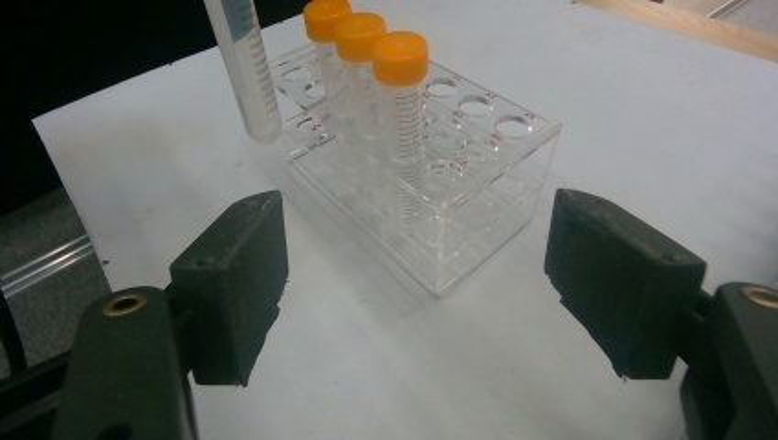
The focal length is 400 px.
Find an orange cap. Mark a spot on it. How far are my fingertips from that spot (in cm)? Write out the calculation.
Where the fingertips would meet: at (420, 243), depth ≈ 11.2 cm
Orange cap: at (360, 30), depth ≈ 15.4 cm
Ahead = object depth − fingertip depth = 15.4 − 11.2 = 4.2 cm
Right of the fingertips ≈ -2.0 cm
Down from the fingertips ≈ -8.0 cm
Distance = √(ahead² + right² + down²) = √(4.2² + (-2.0)² + (-8.0)²) = 9.3 cm
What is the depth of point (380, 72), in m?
0.145
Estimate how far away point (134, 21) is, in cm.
83.0
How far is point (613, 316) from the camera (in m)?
0.079
